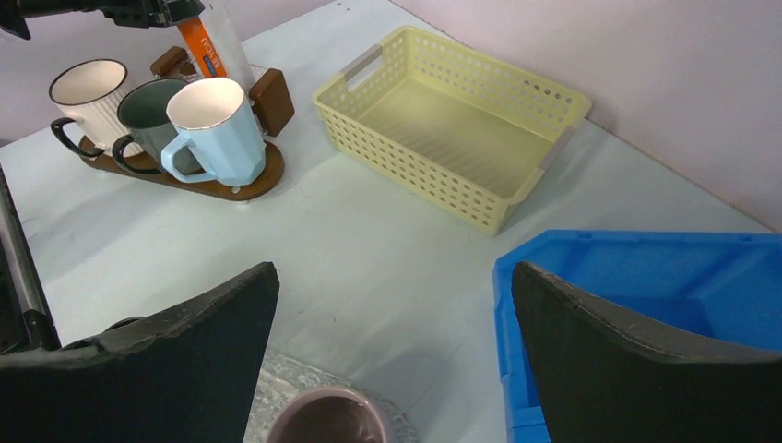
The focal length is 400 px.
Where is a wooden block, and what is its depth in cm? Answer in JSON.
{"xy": [269, 96], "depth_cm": 54.3}
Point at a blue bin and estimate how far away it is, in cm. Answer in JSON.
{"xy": [696, 279], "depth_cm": 38.6}
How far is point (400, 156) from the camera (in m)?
0.469
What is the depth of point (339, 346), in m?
0.408
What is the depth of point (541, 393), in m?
0.120
